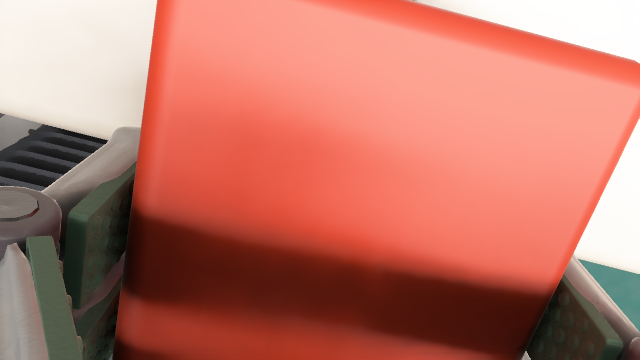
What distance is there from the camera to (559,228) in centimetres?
10.2

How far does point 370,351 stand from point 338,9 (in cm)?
7.0

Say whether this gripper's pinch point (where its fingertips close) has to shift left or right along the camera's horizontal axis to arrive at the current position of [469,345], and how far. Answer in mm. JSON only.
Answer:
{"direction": "right", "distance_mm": 31}

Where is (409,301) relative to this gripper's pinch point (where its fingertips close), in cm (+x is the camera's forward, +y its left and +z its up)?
(-2.8, -1.7, 0.1)

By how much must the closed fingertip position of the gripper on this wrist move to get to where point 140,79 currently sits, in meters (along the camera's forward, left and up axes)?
(0.035, 0.060, 0.059)

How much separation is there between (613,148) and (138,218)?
3.50 inches

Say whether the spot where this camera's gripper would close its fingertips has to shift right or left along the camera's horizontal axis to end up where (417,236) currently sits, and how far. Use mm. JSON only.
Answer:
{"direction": "right", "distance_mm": 18}

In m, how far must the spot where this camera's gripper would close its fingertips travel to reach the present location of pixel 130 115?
0.090

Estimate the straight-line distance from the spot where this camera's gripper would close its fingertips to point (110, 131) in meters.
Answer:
0.095

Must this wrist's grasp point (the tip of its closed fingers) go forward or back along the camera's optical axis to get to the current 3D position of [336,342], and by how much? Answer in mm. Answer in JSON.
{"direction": "back", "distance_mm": 25}

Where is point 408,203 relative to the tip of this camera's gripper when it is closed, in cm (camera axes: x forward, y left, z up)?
(-3.6, -1.5, 2.1)

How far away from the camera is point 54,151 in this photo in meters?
0.647

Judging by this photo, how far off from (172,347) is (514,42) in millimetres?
88

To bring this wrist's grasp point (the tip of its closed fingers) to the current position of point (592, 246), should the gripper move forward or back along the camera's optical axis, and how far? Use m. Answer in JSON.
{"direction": "forward", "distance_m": 0.058}

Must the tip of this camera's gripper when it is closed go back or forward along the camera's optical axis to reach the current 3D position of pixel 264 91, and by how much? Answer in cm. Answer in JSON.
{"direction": "back", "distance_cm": 4.7}

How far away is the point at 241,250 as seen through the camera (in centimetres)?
9.8

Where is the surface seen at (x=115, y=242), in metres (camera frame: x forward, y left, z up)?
(0.105, 0.041, -0.013)

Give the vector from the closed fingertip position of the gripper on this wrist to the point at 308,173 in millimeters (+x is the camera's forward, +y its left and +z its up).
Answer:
(-40, 3, 27)

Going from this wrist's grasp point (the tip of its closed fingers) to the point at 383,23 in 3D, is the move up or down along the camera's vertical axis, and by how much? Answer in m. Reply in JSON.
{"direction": "up", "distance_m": 0.051}

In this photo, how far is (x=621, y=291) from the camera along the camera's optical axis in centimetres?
115.1
